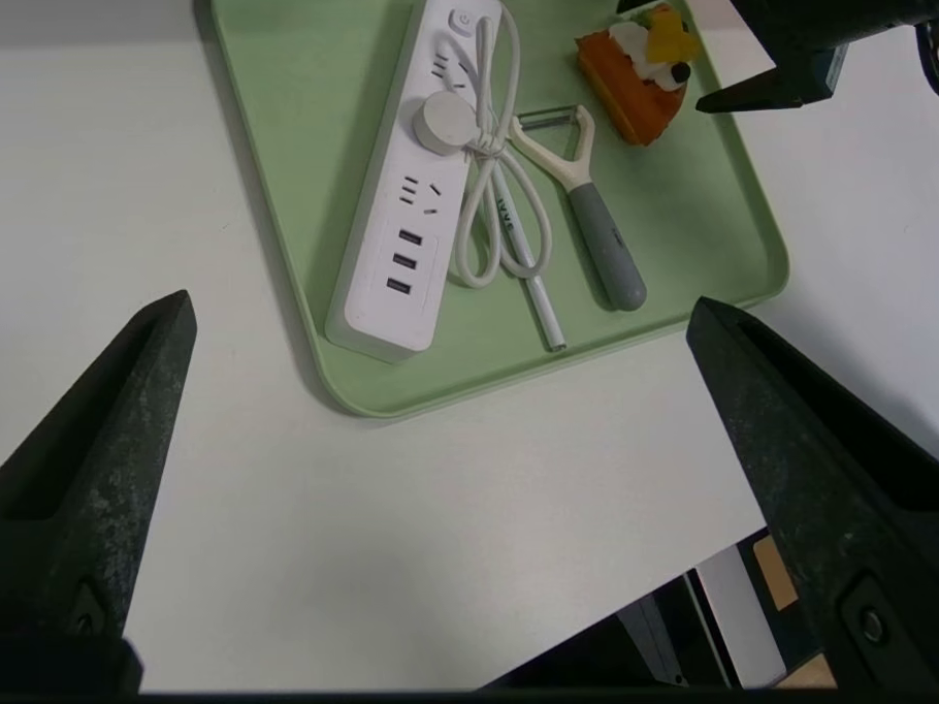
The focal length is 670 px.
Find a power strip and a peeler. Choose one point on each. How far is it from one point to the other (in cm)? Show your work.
Power strip: at (408, 210), depth ≈ 34.4 cm
Peeler: at (619, 274), depth ≈ 40.8 cm
Offset across the image ≈ 13.4 cm
Depth offset = 40.8 - 34.4 = 6.4 cm
Distance = √(offset across the image² + depth offset²) = √(13.4² + 6.4²) = 14.8 cm
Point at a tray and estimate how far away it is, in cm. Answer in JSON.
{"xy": [312, 16], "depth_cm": 38.7}
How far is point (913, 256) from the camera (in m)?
0.58
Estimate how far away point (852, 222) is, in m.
0.56
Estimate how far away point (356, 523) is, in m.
0.33
